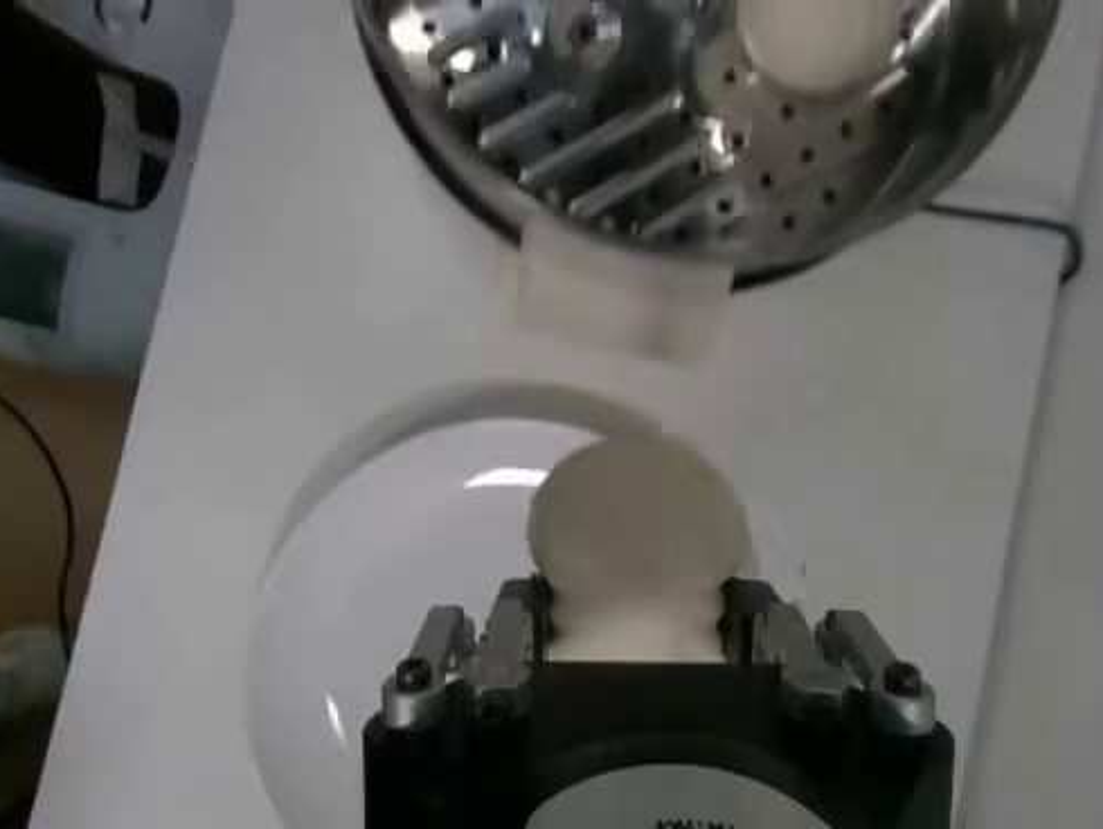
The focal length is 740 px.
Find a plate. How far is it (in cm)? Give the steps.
Location: (390, 611)
Edge pixels: (264, 770), (498, 420)
Span in pixels = sqrt((498 - 264)^2 + (770 - 420)^2) = 421 px
Physical span: about 24.7 cm
Distance from the camera = focal length * physical span / span in pixels = 740 * 24.7 / 421 = 43.4 cm
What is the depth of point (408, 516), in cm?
45.5
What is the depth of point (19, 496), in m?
1.115
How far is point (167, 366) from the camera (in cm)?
45.0
